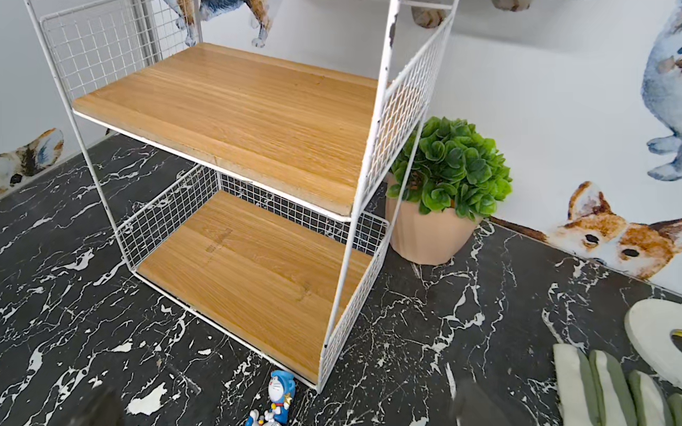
Question: how far is it pixel <263, 155> to pixel <176, 147>
(Unit: m) Roughly is fine. Reply in plain English.
Answer: I get 0.08 metres.

Question: How far back from the lens is pixel <263, 155> in m? Roughly is fine. Reply in plain English.
Answer: The camera is 0.26 metres from pixel <263, 155>.

Question: I'd like the distance from the camera to pixel <429, 328>. (Unit: m) Roughly is fine. Reply in plain English.
Answer: 0.47 metres or so.

Question: Checking: how far is pixel <220, 235> from pixel <595, 164> in m? Roughly is fine. Reply in plain English.
Answer: Just about 0.54 metres.

Question: please estimate depth for pixel <185, 236>
(Unit: m) Roughly is fine. Reply in plain English.
Answer: That's 0.51 metres.

